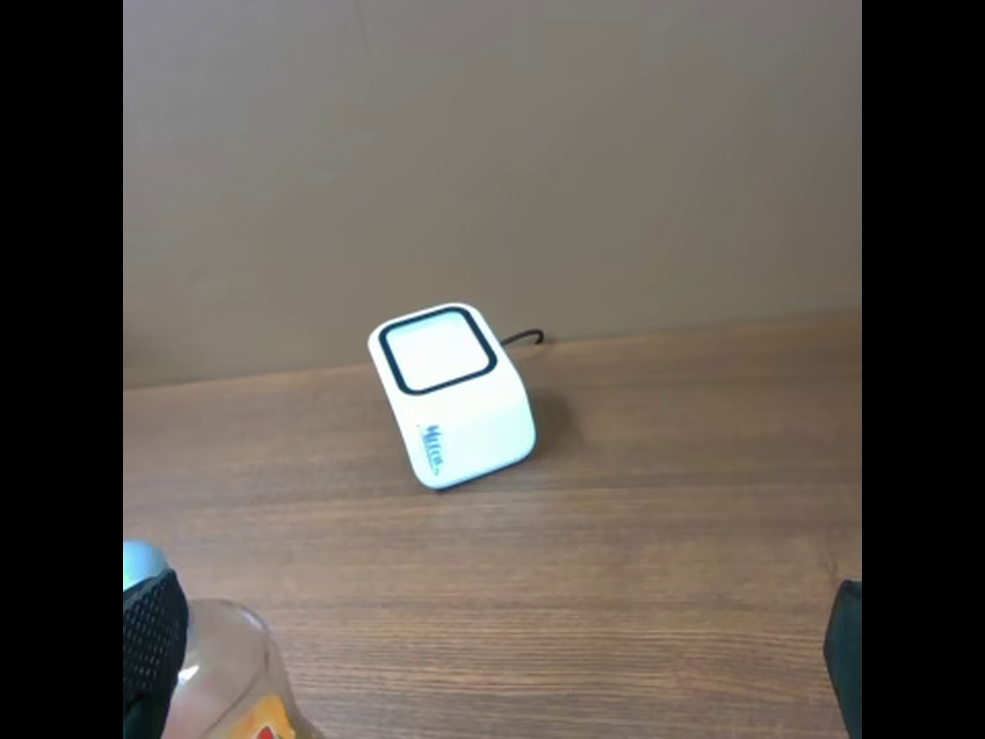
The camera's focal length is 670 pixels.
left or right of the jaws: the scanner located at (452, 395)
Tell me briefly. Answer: From the hand's current position, the scanner located at (452, 395) is to the left.
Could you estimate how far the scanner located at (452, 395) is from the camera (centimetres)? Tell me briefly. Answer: From where the picture was taken, the scanner located at (452, 395) is about 45 centimetres away.
